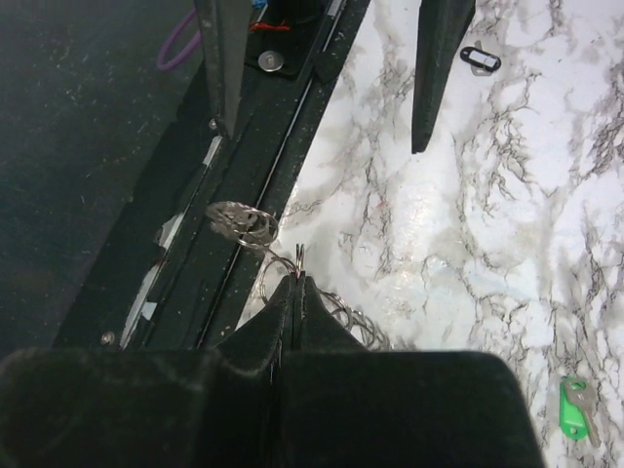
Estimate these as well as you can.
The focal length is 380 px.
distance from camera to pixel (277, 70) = 439 mm
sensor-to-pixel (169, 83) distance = 437 mm
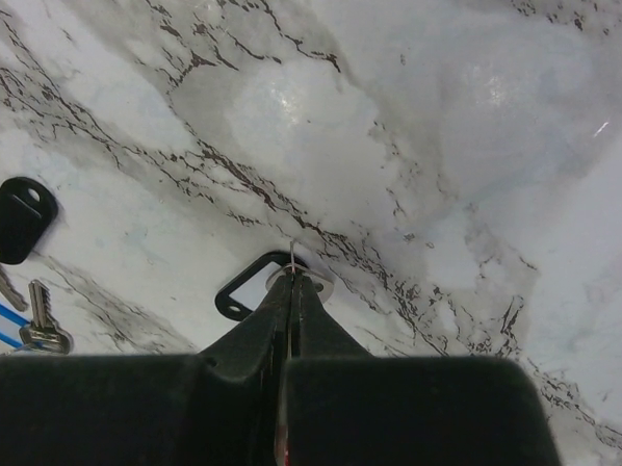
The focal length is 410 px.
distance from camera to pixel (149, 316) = 193 mm
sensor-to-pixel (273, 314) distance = 104 mm
